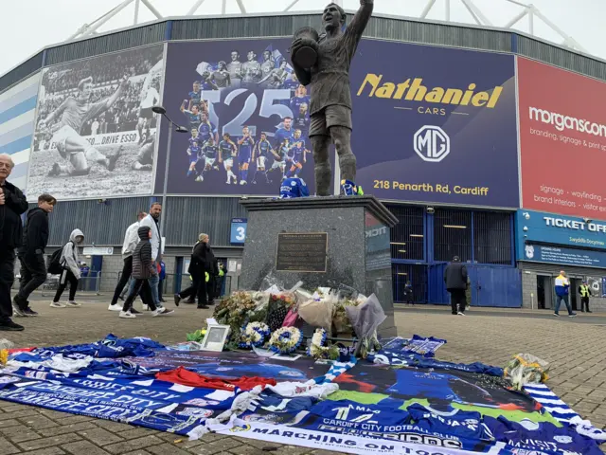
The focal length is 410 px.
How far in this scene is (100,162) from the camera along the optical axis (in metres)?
27.8

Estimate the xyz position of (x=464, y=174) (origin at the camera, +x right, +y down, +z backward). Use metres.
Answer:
(9.50, -3.09, -24.28)

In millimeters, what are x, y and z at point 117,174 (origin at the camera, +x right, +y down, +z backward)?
(-12195, -3462, -27172)

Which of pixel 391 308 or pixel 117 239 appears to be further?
pixel 117 239

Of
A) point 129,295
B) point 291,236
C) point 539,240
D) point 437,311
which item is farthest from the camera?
point 539,240

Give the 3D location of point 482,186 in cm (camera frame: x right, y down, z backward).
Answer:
(1057, -243, -2430)

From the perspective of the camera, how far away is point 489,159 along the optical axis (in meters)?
24.5

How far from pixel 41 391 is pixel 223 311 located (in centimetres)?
220

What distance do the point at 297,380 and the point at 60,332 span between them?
3.70m

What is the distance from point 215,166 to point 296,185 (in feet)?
68.1

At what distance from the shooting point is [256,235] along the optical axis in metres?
5.32

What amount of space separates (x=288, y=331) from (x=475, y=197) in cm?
2289

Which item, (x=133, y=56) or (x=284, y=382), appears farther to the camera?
(x=133, y=56)

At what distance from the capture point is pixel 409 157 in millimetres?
24406

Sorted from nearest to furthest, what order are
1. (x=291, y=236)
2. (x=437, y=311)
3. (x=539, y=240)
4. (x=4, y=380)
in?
(x=4, y=380) < (x=291, y=236) < (x=437, y=311) < (x=539, y=240)

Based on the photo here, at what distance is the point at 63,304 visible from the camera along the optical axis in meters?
9.47

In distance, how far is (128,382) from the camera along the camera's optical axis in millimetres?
2646

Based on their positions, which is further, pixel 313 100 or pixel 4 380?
pixel 313 100

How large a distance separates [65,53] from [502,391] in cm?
3745

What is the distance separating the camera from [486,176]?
24.3m

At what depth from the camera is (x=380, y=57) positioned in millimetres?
25391

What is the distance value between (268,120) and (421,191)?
33.4ft

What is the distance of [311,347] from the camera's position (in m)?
3.84
